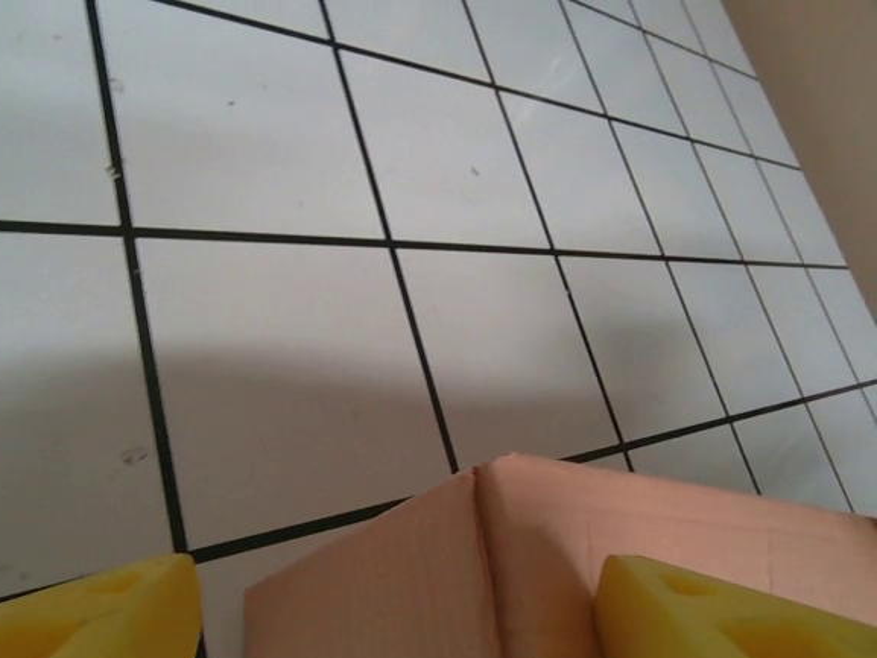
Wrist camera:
**Distance of the salmon-pink cardboard paper box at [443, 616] from the gripper fingertips? In cm, please. Roughly is fine. Say it as you would aloud.**
One centimetre.

